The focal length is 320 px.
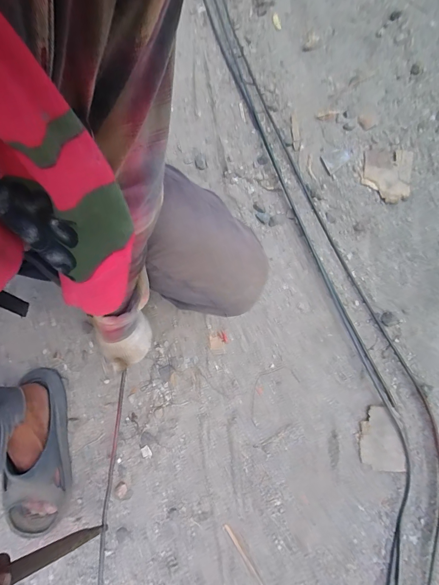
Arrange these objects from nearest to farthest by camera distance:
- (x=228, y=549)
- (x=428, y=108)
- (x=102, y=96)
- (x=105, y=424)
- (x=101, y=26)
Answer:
(x=101, y=26) < (x=102, y=96) < (x=228, y=549) < (x=105, y=424) < (x=428, y=108)

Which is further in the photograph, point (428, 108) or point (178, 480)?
point (428, 108)

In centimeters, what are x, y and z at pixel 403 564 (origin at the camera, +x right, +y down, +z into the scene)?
(28.3, 41.9, 49.3)

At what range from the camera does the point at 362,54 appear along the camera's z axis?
0.78m

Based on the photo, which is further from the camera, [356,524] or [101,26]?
[356,524]

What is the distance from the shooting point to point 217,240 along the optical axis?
40.7 cm

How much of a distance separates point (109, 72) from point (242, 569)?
655 mm

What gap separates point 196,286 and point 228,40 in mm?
711

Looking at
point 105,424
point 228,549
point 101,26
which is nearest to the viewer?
point 101,26

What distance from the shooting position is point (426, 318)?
604mm

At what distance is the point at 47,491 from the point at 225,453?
29.4 centimetres

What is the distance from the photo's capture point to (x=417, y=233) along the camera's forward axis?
2.118 feet

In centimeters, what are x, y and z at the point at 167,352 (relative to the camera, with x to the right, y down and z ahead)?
(-9.9, 11.4, 60.7)

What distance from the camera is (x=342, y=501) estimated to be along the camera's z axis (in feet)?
1.73

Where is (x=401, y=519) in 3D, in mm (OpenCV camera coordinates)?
(291, 364, 513)

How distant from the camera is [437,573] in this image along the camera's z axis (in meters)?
0.49

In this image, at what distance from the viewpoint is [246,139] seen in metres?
0.73

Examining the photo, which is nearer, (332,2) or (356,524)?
(356,524)

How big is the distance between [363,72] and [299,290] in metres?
0.56

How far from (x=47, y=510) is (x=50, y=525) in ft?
0.08

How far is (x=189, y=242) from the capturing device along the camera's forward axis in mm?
405

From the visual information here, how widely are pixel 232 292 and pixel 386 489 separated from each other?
428mm

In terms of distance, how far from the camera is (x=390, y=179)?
26.55 inches
